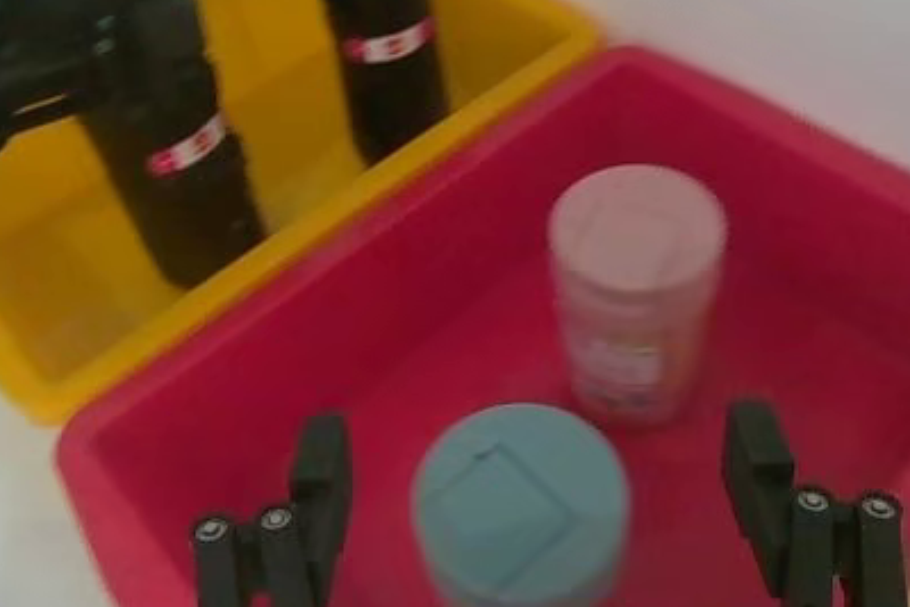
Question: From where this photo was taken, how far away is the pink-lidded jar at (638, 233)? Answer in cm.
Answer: 25.6 cm

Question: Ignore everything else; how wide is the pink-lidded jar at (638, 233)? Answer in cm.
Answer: 4.5 cm

